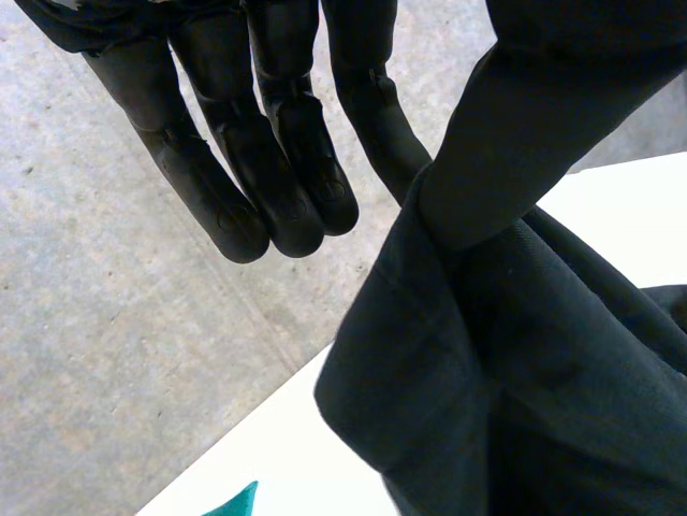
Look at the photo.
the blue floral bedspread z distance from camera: not found
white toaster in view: N
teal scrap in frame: Y
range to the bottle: not in view
